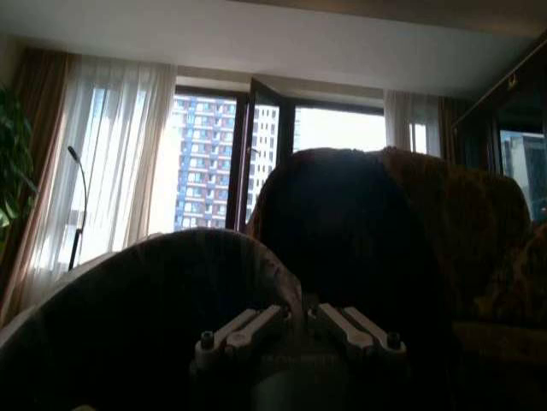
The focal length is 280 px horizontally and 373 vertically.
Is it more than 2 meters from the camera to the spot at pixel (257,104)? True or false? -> True
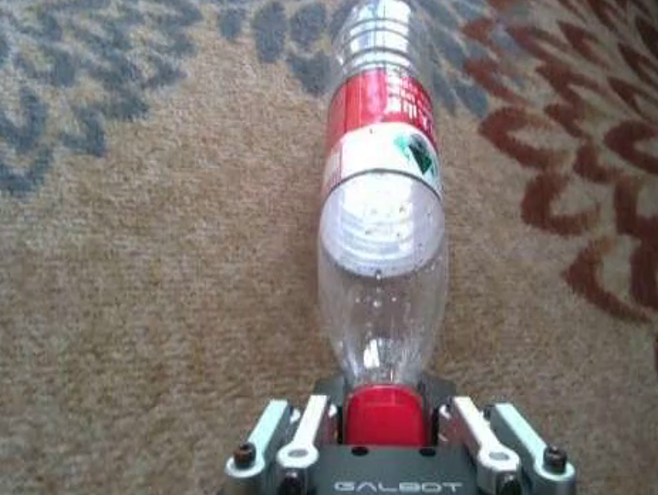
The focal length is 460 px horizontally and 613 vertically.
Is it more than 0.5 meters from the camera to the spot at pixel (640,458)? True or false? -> False
